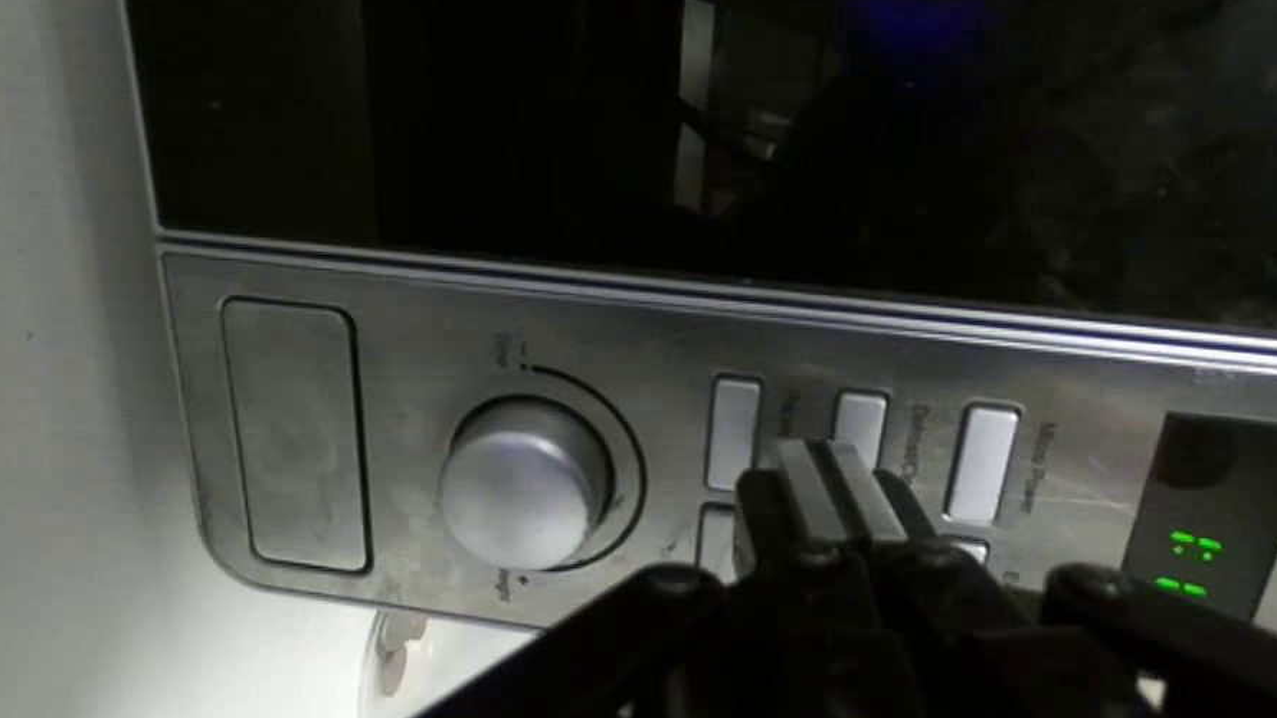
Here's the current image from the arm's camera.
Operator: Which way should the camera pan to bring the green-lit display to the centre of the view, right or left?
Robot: Right
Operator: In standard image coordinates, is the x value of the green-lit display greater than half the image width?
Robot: Yes
